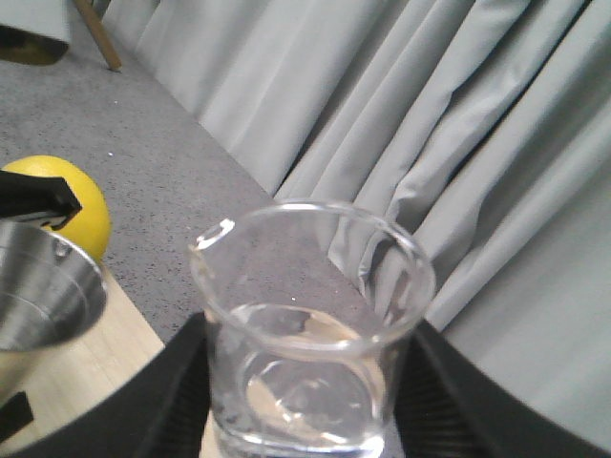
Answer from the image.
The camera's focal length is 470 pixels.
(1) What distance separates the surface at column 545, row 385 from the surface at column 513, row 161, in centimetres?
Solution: approximately 24.0 centimetres
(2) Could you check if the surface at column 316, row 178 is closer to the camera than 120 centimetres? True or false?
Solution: true
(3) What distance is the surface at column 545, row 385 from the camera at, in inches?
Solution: approximately 19.6 inches
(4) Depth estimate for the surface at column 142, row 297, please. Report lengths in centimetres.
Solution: approximately 37.0 centimetres
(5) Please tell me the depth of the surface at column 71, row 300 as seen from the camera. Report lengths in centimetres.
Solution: approximately 13.7 centimetres
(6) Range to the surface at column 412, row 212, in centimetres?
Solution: approximately 54.6 centimetres
